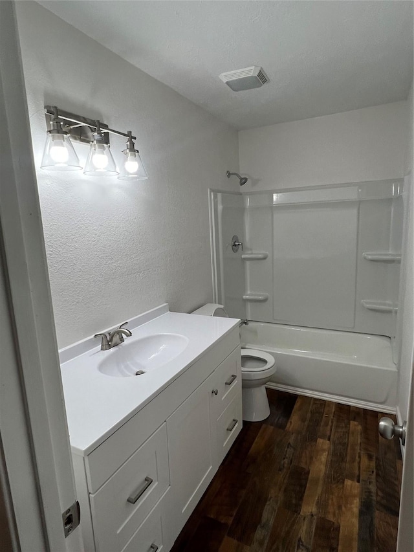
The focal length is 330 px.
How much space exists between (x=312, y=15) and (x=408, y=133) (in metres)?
1.35

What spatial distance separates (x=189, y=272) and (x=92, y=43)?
4.83 ft

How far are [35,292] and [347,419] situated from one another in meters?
2.43

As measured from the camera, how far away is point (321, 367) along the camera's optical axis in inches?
101

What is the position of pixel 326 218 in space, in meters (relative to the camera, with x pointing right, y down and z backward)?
(1.11, -0.54, -3.04)

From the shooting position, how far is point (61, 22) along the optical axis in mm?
1419

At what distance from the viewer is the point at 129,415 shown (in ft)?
3.57

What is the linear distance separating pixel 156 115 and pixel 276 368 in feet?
6.61

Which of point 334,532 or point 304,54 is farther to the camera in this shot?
point 304,54

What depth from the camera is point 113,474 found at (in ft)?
3.42

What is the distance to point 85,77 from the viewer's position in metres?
1.54

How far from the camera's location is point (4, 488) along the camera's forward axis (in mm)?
440

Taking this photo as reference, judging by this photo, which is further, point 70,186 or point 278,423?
point 278,423

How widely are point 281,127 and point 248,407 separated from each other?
2462mm

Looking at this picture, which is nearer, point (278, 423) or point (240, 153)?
point (278, 423)

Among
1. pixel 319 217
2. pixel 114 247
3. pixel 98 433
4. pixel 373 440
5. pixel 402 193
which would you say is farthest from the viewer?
pixel 319 217

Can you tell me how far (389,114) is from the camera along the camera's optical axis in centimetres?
262

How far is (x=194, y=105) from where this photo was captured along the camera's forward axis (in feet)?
7.95

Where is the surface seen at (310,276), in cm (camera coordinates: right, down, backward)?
(101, 0, -318)

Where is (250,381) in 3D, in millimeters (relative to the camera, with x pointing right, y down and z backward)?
(299, 734, -2271)

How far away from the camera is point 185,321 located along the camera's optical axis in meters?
1.97

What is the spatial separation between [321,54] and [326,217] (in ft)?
4.92

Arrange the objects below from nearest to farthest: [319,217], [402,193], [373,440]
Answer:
[373,440]
[402,193]
[319,217]
